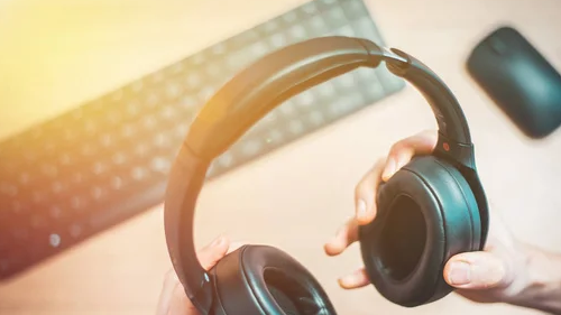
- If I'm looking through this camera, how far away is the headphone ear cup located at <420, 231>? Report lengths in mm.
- 612 mm
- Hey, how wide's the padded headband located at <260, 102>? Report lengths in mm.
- 148 mm
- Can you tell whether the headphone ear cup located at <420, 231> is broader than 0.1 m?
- no
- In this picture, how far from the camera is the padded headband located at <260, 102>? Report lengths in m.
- 0.440 m
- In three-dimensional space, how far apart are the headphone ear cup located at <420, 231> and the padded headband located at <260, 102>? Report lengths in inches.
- 8.4 in
